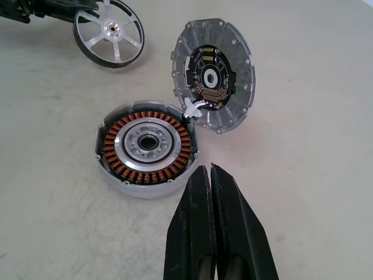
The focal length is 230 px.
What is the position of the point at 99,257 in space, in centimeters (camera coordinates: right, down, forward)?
(-6.2, 8.8, 16.8)

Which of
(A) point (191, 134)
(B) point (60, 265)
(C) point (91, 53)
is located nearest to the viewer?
(B) point (60, 265)

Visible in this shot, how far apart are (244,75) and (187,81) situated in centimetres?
6.2

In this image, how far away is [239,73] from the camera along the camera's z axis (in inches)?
6.47

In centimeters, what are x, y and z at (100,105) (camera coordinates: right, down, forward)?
(-9.2, -3.7, 25.6)

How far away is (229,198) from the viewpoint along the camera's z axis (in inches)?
3.00

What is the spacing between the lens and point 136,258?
0.561 ft

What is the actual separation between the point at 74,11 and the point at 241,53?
0.220m

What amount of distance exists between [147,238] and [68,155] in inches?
4.13

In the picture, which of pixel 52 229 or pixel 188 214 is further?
pixel 52 229

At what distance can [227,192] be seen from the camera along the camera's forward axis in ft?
0.257

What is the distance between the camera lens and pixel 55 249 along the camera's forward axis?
16.7cm

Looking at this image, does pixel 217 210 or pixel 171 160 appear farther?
pixel 171 160

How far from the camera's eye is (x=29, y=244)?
169mm

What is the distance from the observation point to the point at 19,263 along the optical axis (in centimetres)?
16.2

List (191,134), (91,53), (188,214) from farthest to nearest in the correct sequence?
(91,53), (191,134), (188,214)

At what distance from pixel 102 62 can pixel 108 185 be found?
153 mm

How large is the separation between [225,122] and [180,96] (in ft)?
0.184

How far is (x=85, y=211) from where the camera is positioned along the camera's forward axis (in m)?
0.185

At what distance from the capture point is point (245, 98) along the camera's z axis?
165 millimetres

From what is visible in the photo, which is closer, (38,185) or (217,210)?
(217,210)

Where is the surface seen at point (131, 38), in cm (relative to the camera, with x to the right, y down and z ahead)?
(-6.8, -12.9, 30.0)

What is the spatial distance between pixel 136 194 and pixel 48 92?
165mm
